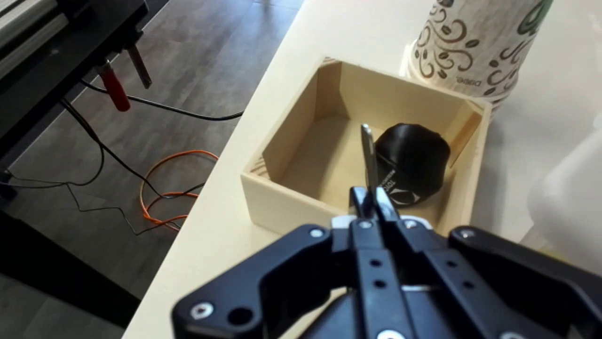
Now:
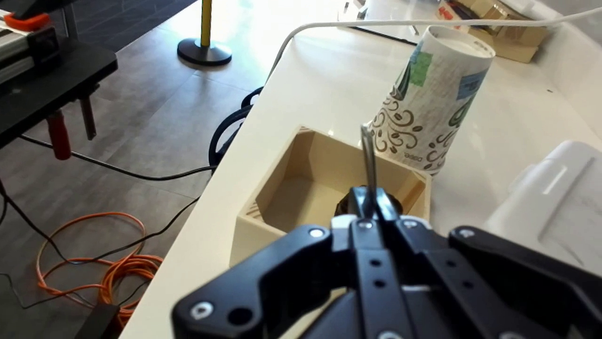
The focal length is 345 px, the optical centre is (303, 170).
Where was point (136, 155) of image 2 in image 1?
[209, 94]
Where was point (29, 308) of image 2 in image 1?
[140, 235]
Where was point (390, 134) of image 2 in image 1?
[437, 55]
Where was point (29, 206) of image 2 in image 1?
[127, 149]
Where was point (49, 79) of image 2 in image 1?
[83, 34]
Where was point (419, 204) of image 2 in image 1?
[472, 144]
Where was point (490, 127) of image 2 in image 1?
out of view
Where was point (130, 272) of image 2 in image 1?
hidden
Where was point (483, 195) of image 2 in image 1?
[576, 119]
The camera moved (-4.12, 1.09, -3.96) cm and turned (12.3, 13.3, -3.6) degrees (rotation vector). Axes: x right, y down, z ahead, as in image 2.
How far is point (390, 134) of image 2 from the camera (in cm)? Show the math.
Same point in image 1: (437, 55)
Lens distortion: small
Corrected for the turn = (437, 55) rotated by (-12.3, -13.3, 3.6) degrees = (351, 143)
Parallax in x = 351 - 390 = -39 px
Pixels from centre = 351 - 303 = 48 px
Depth = (focal length * move right - pixels from centre * move ahead) / parallax = (345 * (-4.12) - 48 * (-3.96)) / (-39) = (-1421.4 - (-190.08)) / (-39) = -1231.32 / (-39) = 31.6 cm
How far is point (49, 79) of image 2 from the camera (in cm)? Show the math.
Same point in image 1: (83, 34)
Lens distortion: small
Corrected for the turn = (83, 34) rotated by (-12.3, -13.3, 3.6) degrees = (-21, 79)
Parallax in x = -21 - 49 = -70 px
Pixels from centre = -21 - 303 = -324 px
Depth = (focal length * move right - pixels from centre * move ahead) / parallax = (345 * (-4.12) - (-324) * (-3.96)) / (-70) = (-1421.4 - 1283.04) / (-70) = -2704.44 / (-70) = 38.6 cm
